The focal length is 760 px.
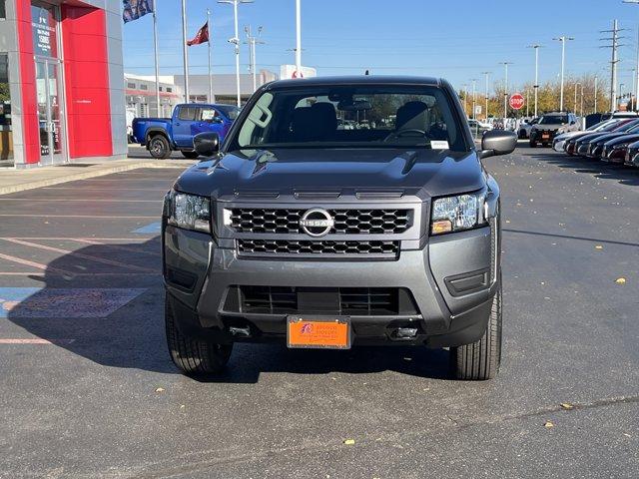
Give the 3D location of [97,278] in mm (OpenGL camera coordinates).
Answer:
(-2198, -390, -7547)

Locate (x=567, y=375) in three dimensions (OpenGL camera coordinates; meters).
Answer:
(1.52, -0.84, -4.68)

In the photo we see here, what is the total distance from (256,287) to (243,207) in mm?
414

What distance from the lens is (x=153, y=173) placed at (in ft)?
72.7

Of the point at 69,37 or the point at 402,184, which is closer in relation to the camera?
the point at 402,184

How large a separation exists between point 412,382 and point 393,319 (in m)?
0.99

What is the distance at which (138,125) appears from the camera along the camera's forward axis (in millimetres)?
28750

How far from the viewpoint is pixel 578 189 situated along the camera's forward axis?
17125 millimetres

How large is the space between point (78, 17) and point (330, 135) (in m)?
20.6

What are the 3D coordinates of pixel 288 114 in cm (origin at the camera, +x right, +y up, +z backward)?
(-23, 90, -550)

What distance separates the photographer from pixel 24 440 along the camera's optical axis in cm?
381

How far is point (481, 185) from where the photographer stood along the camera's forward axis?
13.2ft

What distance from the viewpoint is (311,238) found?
12.3 ft

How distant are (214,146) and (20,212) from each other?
8.33 metres

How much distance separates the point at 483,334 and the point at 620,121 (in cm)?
2878

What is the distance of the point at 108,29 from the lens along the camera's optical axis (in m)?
24.7

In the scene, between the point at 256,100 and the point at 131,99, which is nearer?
the point at 256,100

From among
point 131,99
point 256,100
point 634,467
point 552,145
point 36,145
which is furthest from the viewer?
point 131,99

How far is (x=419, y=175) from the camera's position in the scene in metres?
3.96

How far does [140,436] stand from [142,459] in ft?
0.88

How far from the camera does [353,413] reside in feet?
13.5

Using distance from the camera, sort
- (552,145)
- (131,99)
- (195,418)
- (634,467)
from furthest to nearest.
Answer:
(131,99), (552,145), (195,418), (634,467)

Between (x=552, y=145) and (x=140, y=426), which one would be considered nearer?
(x=140, y=426)
